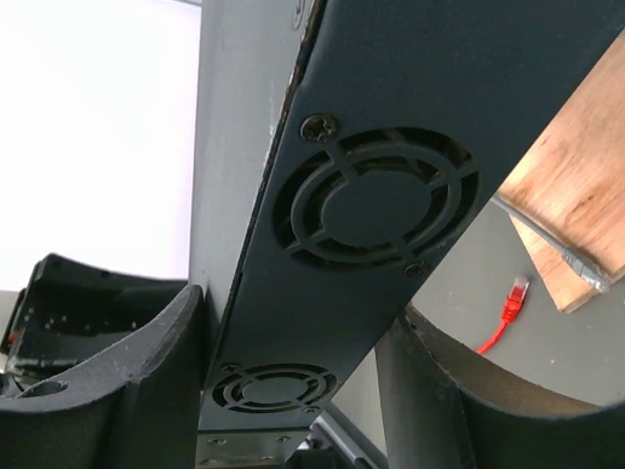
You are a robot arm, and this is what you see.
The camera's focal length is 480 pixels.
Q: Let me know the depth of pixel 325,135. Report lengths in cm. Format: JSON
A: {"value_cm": 6.8}
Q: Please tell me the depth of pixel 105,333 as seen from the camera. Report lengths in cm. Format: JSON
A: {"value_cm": 30.8}
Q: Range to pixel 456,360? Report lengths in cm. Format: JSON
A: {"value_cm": 8.9}
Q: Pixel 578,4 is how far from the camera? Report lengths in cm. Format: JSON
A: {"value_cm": 5.8}
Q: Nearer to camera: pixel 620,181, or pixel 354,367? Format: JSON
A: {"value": "pixel 354,367"}
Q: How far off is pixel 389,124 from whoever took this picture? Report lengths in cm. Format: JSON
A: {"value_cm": 6.9}
